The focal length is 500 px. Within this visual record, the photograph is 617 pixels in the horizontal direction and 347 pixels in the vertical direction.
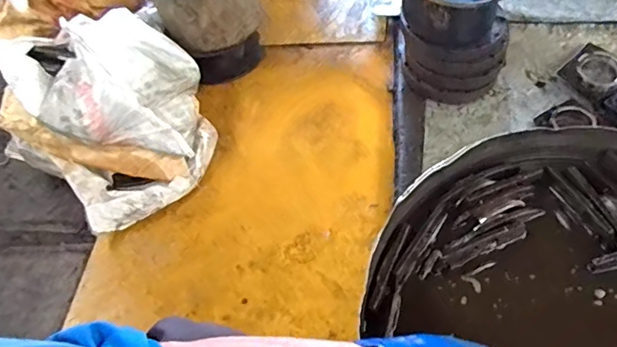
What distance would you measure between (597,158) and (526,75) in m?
0.68

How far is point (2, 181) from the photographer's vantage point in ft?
4.44

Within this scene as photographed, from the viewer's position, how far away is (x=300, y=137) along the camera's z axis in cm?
134.3

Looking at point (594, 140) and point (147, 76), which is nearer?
point (594, 140)

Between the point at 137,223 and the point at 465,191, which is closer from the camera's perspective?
the point at 465,191

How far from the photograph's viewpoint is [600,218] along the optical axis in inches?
25.24

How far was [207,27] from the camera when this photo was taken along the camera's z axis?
4.479 ft

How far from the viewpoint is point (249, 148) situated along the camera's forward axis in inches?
52.25

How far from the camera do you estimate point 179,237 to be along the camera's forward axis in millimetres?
1172

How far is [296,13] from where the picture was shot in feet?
5.37

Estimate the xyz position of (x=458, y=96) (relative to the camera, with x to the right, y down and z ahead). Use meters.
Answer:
(0.389, -0.196, 1.275)

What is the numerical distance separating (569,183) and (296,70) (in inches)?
37.56

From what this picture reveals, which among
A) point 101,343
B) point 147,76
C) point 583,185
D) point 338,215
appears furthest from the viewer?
point 147,76

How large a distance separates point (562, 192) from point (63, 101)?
3.421 ft

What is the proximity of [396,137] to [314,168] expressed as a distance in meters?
0.22

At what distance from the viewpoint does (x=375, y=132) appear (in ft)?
4.29

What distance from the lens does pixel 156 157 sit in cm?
126.2

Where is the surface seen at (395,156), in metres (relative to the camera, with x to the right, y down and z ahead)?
(0.219, -0.040, 1.229)

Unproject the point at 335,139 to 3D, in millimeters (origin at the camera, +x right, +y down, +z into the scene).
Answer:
(78, -85, 1325)

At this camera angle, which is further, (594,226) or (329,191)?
(329,191)

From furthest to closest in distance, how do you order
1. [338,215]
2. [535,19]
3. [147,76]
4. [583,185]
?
[535,19]
[147,76]
[338,215]
[583,185]

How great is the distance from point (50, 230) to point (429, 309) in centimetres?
93.7

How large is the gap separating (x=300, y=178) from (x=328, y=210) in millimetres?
124
